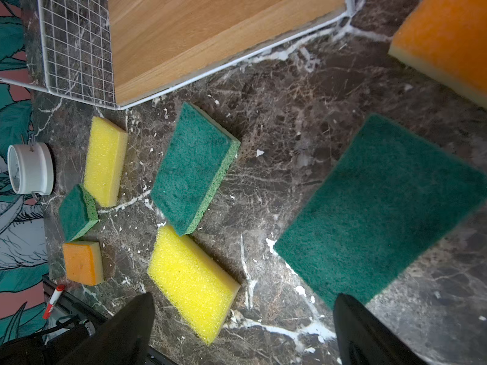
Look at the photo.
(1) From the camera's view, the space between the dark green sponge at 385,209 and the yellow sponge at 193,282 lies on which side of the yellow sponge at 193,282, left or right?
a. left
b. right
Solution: b. right
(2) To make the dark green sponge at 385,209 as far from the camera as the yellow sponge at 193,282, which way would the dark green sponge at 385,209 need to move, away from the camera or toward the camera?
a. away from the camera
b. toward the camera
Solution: a. away from the camera
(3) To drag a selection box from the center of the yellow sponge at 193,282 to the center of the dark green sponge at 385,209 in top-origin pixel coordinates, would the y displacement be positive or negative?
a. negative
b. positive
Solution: a. negative
